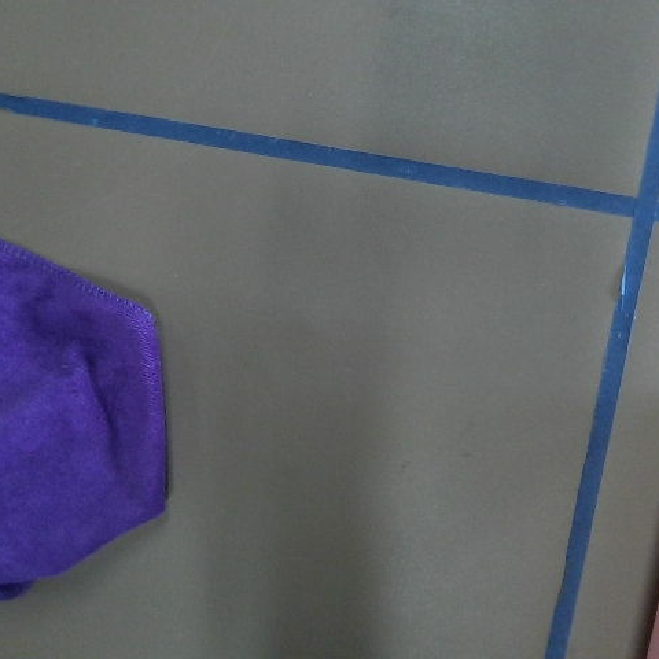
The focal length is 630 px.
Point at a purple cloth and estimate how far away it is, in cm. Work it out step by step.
Pixel: (37, 445)
Edges: (37, 257), (37, 578)
Span in the image = 578 - 257 = 321 px
Actual span ≈ 16.5 cm
Depth = focal length · actual span / span in the image = 630 · 16.5 / 321 = 32.4 cm
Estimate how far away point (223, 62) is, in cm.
33.5
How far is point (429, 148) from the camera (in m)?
0.33
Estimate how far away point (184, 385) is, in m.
0.34
